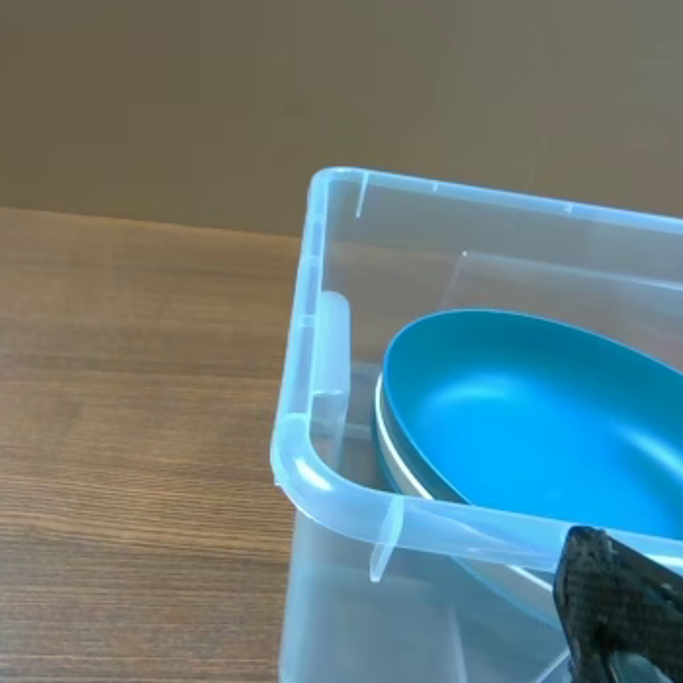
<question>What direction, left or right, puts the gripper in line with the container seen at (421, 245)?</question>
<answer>right</answer>
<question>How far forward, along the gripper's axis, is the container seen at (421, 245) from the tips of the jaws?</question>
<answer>11.7 inches</answer>
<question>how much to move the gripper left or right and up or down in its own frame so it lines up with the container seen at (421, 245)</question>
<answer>right: 4.0 inches, down: 2.0 inches</answer>
